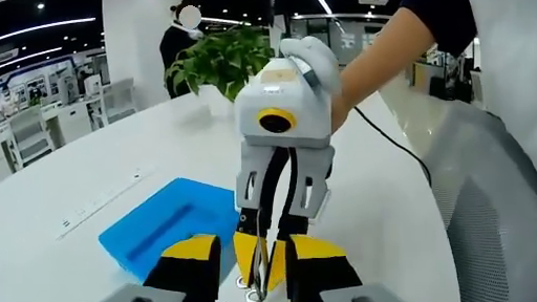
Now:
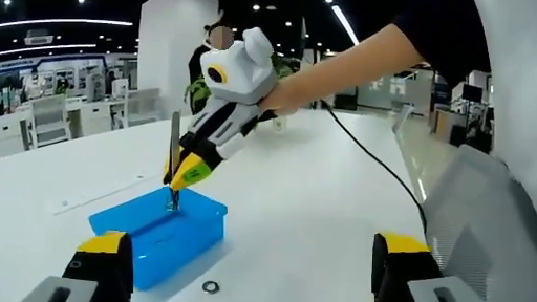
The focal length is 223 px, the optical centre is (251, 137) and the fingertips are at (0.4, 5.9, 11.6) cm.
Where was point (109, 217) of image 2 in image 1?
[120, 230]
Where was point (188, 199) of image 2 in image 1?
[195, 191]
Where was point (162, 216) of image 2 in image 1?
[173, 214]
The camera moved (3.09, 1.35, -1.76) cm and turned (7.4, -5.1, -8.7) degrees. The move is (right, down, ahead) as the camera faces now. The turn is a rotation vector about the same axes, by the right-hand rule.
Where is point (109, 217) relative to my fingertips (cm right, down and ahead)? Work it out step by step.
Match in image 1: (120, 230)
Lens distortion: too large to triangulate
Estimated depth: about 25.2 cm
Right of the camera: about -19.9 cm
Down from the camera: about 11.2 cm
From the fingertips = (right, down, depth) - fingertips = (-19.9, 11.2, 25.2) - (0.4, 5.9, 11.6) = (-20.3, 5.3, 13.6) cm
Would the fingertips close on that exact spot? no
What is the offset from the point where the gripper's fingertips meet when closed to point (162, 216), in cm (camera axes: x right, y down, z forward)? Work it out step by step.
Match in image 1: (173, 214)
Lens distortion: too large to triangulate
Estimated depth: about 32.7 cm
Right of the camera: about -14.6 cm
Down from the camera: about 12.9 cm
From the fingertips = (right, down, depth) - fingertips = (-14.6, 12.9, 32.7) - (0.4, 5.9, 11.6) = (-15.0, 7.0, 21.1) cm
Would the fingertips close on that exact spot? no
